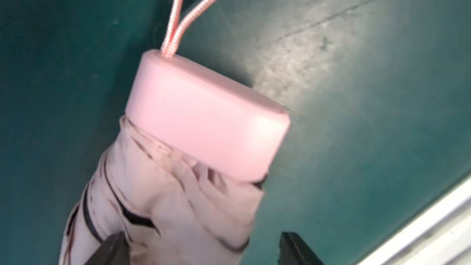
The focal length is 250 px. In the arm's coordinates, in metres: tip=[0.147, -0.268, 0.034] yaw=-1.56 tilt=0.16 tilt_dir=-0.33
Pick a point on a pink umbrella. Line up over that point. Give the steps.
Pink umbrella: pixel (180, 202)
Spot straight below the gripper: (204, 238)
Offset right in the image ≈ -0.009 m
Offset up in the image ≈ 0.018 m
Image right, in the arm's axes = (cos(yaw), sin(yaw)) = (cos(-1.56), sin(-1.56)) = (0.011, -1.000)
Image up, in the arm's axes = (-sin(yaw), cos(yaw)) = (1.000, 0.011)
Move = offset right · image right + offset up · image up = -0.009 · (0.011, -1.000) + 0.018 · (1.000, 0.011) = (0.018, 0.009) m
Target = tip + move = (0.147, -0.268) + (0.018, 0.009) = (0.165, -0.259) m
Length of the move = √(0.018² + 0.009²) = 0.02012 m
Lined up before moving (within 0.02 m)? 0.02012 ≥ 0.02, so no
